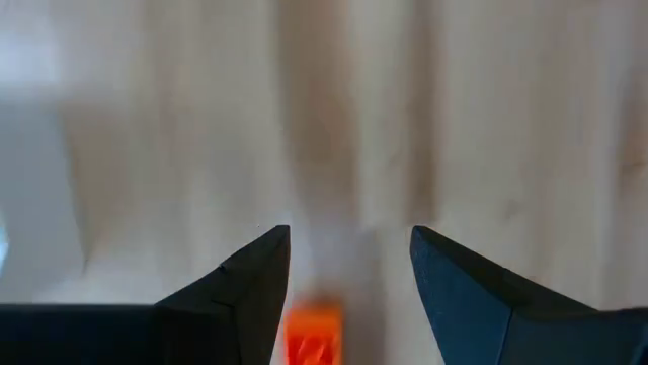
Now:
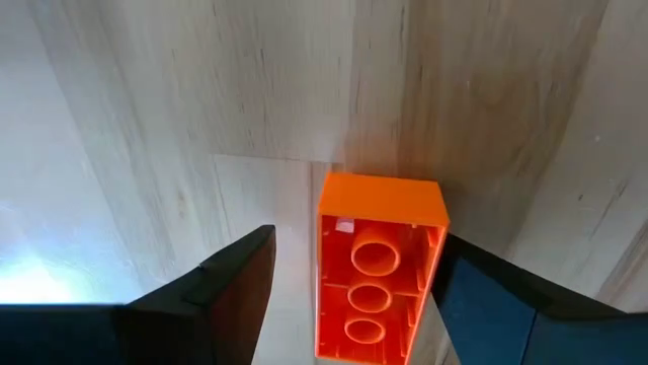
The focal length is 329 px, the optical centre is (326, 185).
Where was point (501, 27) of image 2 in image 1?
[342, 246]
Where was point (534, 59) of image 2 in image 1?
[359, 256]
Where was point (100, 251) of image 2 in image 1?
out of view
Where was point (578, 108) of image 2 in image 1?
[384, 273]
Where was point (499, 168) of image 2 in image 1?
[362, 302]
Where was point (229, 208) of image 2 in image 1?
hidden
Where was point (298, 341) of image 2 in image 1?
out of view
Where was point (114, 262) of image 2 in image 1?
out of view
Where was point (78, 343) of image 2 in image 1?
on the gripper
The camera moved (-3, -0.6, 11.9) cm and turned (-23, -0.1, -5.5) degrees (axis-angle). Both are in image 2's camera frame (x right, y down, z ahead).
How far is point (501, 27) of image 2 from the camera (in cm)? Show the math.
Match in image 1: (342, 246)
Lens distortion: small
Corrected for the turn = (342, 246) rotated by (23, 0.1, 5.5) degrees = (343, 114)
Disparity in x = 343 - 501 = -158 px
Pixels from centre = 343 - 326 = 17 px
Depth = (focal length × move right - pixels from centre × move ahead) / disparity = (329 × (-3) - 17 × 11.9) / (-158) = (-987 - 202.3) / (-158) = -1189.3 / (-158) = 7.5 cm
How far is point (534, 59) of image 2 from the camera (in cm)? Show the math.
Match in image 1: (359, 256)
Lens distortion: small
Corrected for the turn = (359, 256) rotated by (23, 0.1, 5.5) degrees = (359, 125)
Disparity in x = 359 - 534 = -175 px
Pixels from centre = 359 - 326 = 33 px
Depth = (focal length × move right - pixels from centre × move ahead) / disparity = (329 × (-3) - 33 × 11.9) / (-175) = (-987 - 392.7) / (-175) = -1379.7 / (-175) = 7.9 cm
